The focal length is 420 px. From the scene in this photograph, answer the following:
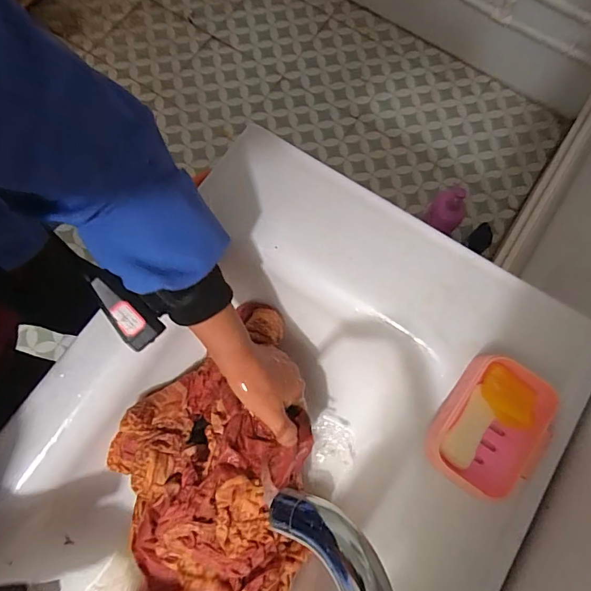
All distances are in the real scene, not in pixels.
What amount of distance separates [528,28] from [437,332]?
123.1 centimetres

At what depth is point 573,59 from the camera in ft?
4.01

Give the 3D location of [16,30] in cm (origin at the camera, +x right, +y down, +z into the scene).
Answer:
(-14.3, -13.7, 21.8)

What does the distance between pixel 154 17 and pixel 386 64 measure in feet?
2.54

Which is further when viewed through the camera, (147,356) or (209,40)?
(209,40)

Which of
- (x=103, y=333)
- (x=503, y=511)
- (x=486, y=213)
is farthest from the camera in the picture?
(x=486, y=213)

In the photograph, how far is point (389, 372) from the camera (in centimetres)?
47.2

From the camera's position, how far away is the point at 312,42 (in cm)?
134.3

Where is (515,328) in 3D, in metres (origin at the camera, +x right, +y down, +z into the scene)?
(0.233, 0.034, 0.434)

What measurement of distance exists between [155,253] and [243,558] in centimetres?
31.6

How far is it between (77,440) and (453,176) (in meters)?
1.24

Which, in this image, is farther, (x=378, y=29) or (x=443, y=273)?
(x=378, y=29)

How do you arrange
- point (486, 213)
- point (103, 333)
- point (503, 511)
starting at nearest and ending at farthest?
point (503, 511)
point (103, 333)
point (486, 213)

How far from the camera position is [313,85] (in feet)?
4.39

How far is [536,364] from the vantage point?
421 mm

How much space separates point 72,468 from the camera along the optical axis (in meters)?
0.44

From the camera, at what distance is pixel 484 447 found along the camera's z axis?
40.4cm

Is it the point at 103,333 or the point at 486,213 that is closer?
the point at 103,333

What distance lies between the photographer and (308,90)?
4.379ft

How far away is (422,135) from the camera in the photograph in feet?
4.31

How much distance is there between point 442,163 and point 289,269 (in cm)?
103.9

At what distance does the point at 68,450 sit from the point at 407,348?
361 mm

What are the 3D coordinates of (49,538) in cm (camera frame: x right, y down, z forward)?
(-25.5, 25.3, 46.2)
